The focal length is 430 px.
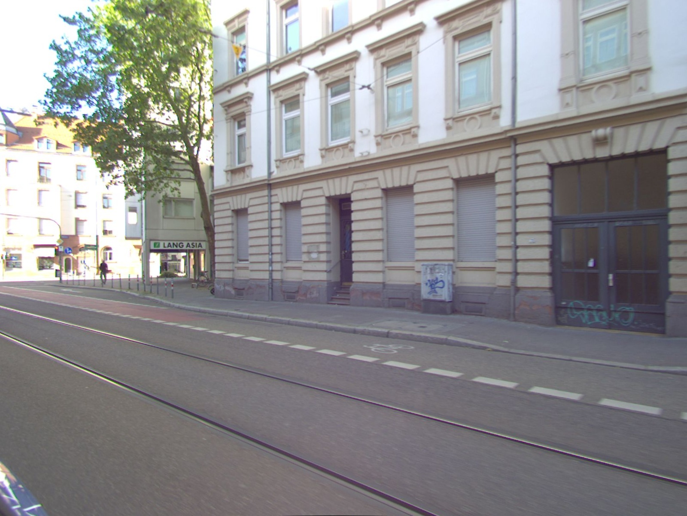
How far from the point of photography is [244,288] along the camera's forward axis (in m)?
16.7

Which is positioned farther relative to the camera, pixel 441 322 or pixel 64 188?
pixel 64 188

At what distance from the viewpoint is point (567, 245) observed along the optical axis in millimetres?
9664

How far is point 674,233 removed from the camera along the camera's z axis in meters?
8.43

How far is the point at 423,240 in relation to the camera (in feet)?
38.6

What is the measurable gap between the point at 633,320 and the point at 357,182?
7849 mm

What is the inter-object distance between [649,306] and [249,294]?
12527 millimetres

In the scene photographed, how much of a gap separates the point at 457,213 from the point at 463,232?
1.66ft

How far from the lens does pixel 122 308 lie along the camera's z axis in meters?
16.1

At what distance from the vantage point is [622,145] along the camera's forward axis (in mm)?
8738

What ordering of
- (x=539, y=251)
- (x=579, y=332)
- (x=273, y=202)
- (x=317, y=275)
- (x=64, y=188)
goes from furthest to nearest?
(x=64, y=188) > (x=273, y=202) > (x=317, y=275) > (x=539, y=251) > (x=579, y=332)

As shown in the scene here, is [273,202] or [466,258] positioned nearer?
[466,258]

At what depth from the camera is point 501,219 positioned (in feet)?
34.3

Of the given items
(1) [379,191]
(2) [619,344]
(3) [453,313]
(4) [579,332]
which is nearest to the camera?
(2) [619,344]

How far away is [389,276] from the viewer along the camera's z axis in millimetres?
12702

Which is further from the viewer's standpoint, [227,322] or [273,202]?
[273,202]

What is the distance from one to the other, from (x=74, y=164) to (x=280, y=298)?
5402 cm

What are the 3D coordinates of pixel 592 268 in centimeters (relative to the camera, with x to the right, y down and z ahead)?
(539, 23, 937)

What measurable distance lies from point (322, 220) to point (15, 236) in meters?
55.9

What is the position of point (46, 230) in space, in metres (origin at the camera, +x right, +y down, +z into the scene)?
(-37.79, -3.42, 53.99)

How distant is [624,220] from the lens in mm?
8941

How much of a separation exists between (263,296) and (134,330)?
21.0 feet

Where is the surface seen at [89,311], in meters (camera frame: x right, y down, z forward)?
(-8.44, 1.73, 14.10)
